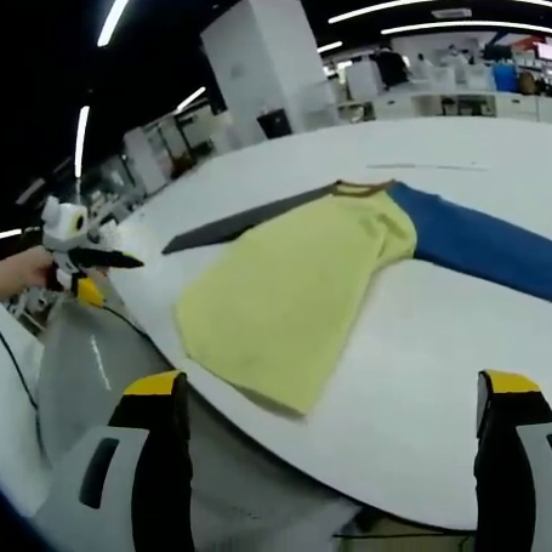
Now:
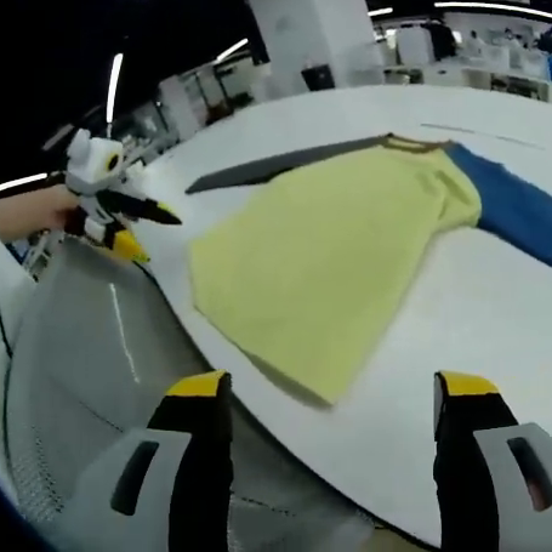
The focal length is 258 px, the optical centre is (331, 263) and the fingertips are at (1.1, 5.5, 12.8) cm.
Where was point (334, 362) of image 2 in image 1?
[303, 382]
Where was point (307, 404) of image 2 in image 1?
[284, 417]
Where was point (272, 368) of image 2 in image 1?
[255, 393]
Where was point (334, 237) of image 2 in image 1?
[294, 284]
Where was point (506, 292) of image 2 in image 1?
[441, 309]
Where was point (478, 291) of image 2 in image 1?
[416, 312]
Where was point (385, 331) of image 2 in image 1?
[341, 354]
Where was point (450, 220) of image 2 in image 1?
[388, 256]
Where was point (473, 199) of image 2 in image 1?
[410, 234]
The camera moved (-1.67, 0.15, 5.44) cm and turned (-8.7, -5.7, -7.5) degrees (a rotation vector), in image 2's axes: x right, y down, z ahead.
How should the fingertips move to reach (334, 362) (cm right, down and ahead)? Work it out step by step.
Match in image 1: (303, 382)
Lens distortion: too large to triangulate
Estimated depth ≈ 17.2 cm
Right of the camera ≈ 0.2 cm
Down from the camera ≈ 7.0 cm
Offset = (right, down, depth) − fingertips = (0.2, 7.0, 17.2) − (1.1, 5.5, 12.8) = (-0.9, 1.5, 4.4) cm
Between the fingers? no
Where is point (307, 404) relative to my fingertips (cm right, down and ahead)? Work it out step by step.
Match in image 1: (284, 417)
Lens distortion: too large to triangulate
Estimated depth ≈ 15.8 cm
Right of the camera ≈ -1.7 cm
Down from the camera ≈ 9.7 cm
Offset = (right, down, depth) − fingertips = (-1.7, 9.7, 15.8) − (1.1, 5.5, 12.8) = (-2.8, 4.2, 3.0) cm
Between the fingers? no
